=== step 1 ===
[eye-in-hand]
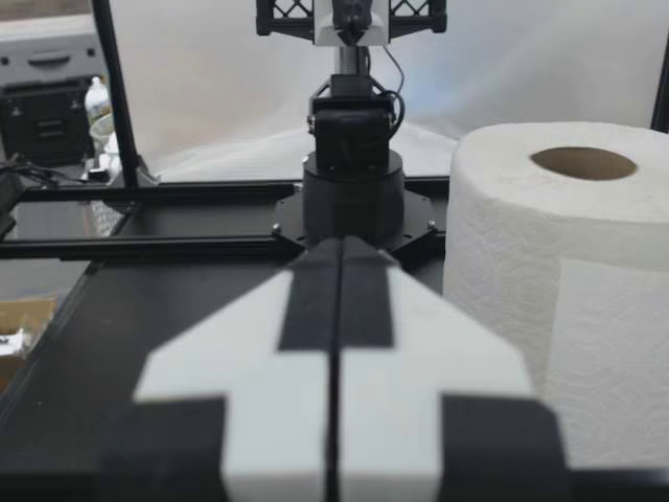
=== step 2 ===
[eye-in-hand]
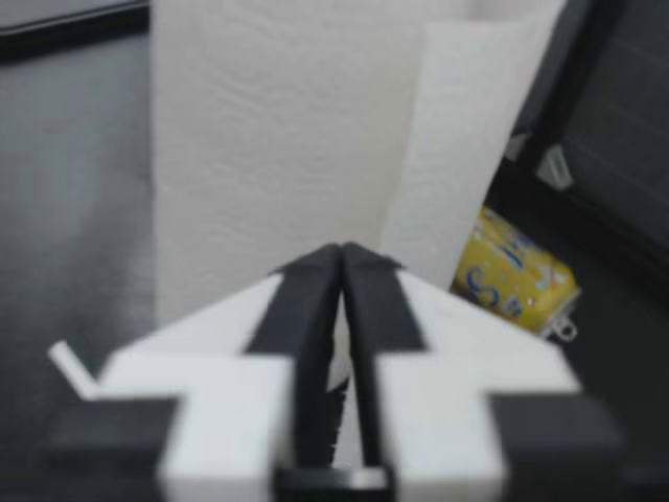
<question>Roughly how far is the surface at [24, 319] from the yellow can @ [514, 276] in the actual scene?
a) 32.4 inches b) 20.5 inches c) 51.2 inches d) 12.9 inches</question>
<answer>d</answer>
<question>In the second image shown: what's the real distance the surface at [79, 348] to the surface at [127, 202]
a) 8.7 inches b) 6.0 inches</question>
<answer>b</answer>
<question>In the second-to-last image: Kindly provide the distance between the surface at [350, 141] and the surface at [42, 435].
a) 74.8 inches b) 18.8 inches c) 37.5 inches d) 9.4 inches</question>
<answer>b</answer>
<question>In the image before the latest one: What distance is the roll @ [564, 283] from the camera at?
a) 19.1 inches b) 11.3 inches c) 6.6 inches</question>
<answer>b</answer>
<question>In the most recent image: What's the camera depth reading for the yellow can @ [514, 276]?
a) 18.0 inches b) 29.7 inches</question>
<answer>a</answer>
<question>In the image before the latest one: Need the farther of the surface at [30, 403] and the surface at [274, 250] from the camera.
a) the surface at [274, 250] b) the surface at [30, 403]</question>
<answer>a</answer>
